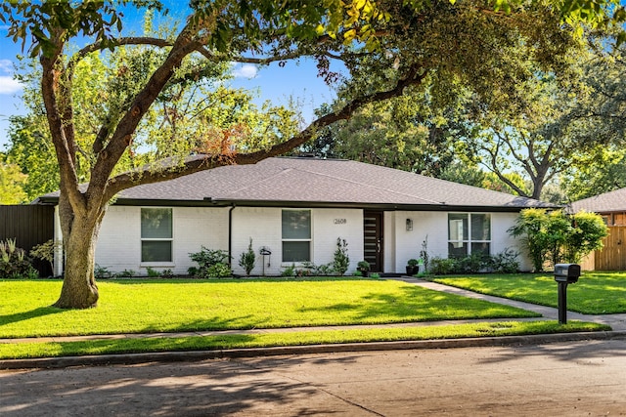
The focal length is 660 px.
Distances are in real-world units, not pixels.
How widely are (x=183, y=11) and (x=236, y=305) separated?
6.46 meters

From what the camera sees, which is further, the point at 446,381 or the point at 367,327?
the point at 367,327

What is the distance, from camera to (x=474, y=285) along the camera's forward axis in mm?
19781

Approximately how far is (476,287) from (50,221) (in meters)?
13.8

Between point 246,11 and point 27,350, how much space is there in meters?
6.07

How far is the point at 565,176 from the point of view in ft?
173

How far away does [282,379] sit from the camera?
8477 millimetres

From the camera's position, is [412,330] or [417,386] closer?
[417,386]

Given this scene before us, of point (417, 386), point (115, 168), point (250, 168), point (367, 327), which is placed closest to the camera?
point (417, 386)

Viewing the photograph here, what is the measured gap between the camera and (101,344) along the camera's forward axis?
34.1ft

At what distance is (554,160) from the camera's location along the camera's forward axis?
4412 cm

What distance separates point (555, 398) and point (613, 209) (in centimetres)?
3108

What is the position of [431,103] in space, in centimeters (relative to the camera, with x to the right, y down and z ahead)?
(283, -251, 1576)

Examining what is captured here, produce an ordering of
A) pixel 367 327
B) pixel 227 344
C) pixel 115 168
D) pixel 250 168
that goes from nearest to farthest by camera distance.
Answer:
1. pixel 227 344
2. pixel 367 327
3. pixel 115 168
4. pixel 250 168

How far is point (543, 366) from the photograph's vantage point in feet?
30.7

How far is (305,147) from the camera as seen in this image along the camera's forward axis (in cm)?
5322

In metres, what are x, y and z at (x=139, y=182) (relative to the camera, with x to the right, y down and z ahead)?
(-3.49, -0.53, 13.34)

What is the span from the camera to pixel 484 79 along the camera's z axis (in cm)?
1282

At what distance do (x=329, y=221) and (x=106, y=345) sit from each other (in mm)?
13474

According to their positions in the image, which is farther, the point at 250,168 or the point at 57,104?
the point at 250,168

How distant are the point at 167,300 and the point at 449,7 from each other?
8.95 meters

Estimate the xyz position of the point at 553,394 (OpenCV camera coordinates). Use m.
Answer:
(2.75, 2.12, 7.57)

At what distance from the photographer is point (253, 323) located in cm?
1266
